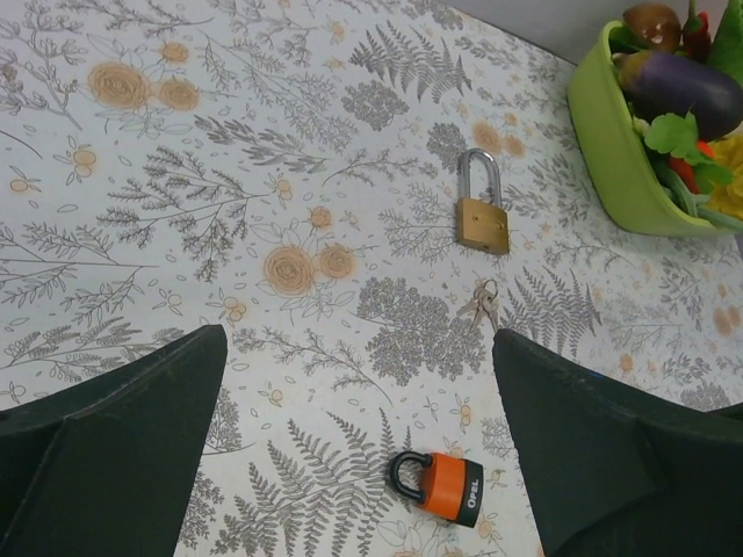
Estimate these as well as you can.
To place the green tray at [633, 196] at the orange padlock at [449, 493], which direction across the image would it travel, left or right?
left
Would carrying the green tray at [633, 196] to the orange padlock at [449, 493] move it farther from the camera or closer to the camera?
closer
With respect to the picture, does the brass padlock at [481, 221] head down or up to reach the orange padlock at [449, 493]?
down
Is the orange padlock at [449, 493] narrow enough relative to a 3 centimeters gripper opening? (Y/N)
N
With the brass padlock at [481, 221] as reference, answer right or left: where is the green tray at [633, 196] in the image?
right
In the image, should the green tray at [633, 196] move up or down to reach the orange padlock at [449, 493]?
down
